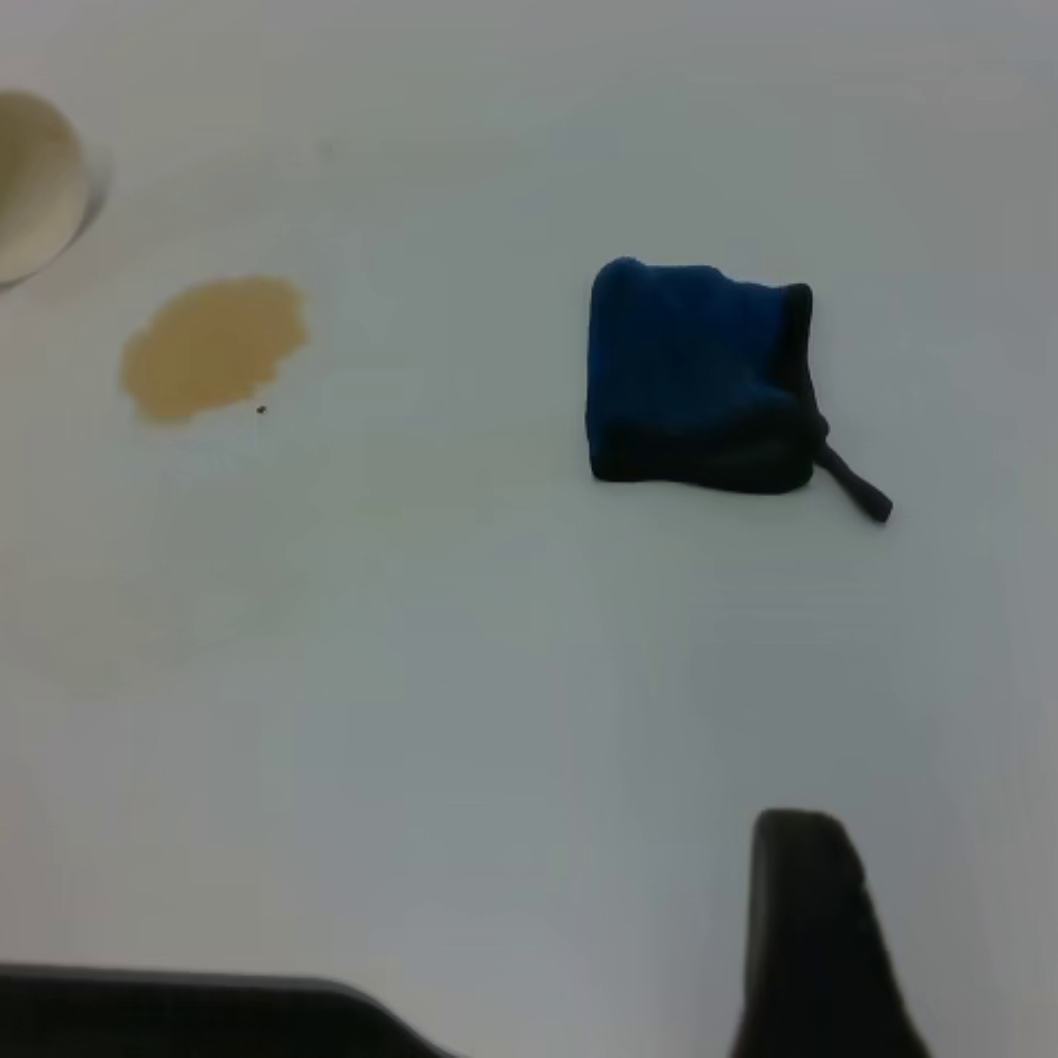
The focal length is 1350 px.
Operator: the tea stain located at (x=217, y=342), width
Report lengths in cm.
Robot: 8.5 centimetres.
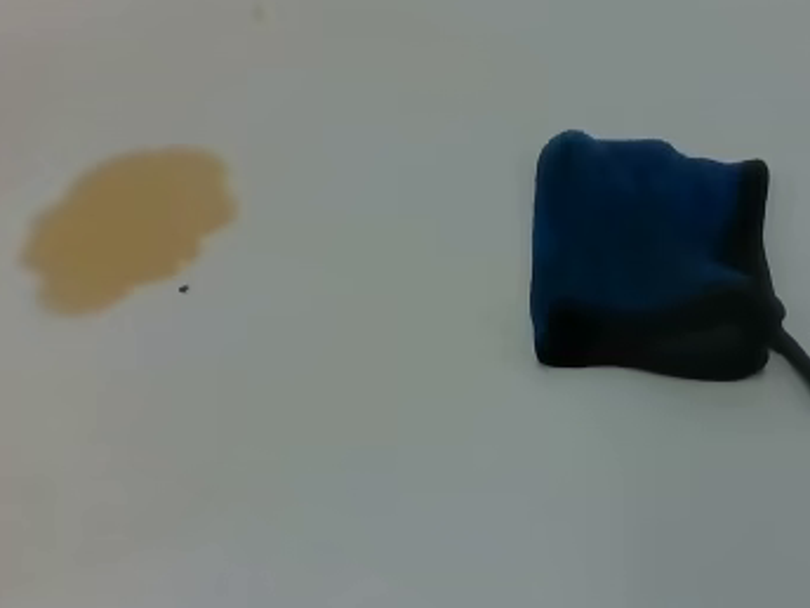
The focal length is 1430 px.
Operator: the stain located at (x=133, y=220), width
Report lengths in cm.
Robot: 9.1 centimetres.
